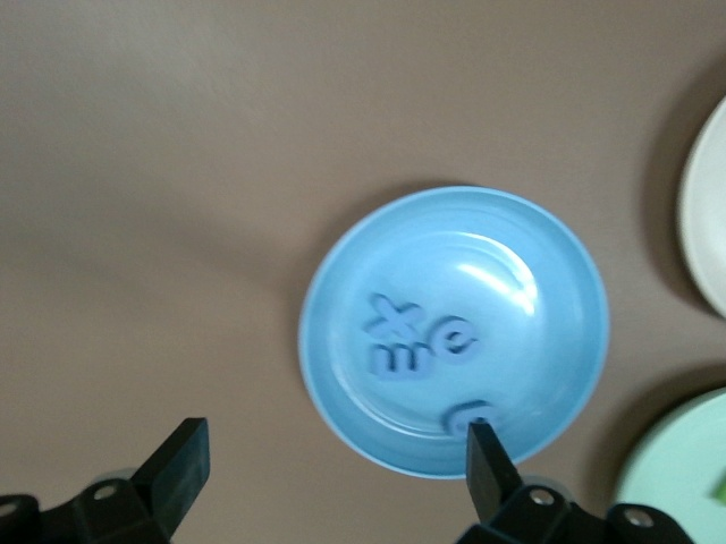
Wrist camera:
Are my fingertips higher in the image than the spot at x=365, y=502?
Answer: Yes
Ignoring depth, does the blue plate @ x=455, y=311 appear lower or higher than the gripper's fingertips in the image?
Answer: Higher
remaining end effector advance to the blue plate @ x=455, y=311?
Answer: 13.6 centimeters
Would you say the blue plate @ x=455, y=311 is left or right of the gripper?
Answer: Right
